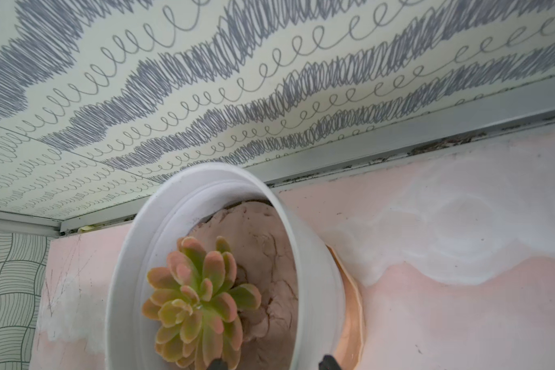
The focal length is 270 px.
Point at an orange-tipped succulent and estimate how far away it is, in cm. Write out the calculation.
Location: (196, 301)
Edges: (150, 284), (238, 316)
Span in the image = sqrt((238 - 150)**2 + (316 - 284)**2) = 94 px
Real span ~ 4.8 cm
Depth = focal length * real span / span in the image = 270 * 4.8 / 94 = 13.8 cm
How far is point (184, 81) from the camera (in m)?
0.18
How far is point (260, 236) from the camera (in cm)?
15.3
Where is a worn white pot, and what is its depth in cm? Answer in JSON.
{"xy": [212, 185], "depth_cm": 16.2}
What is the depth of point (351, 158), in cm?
24.2
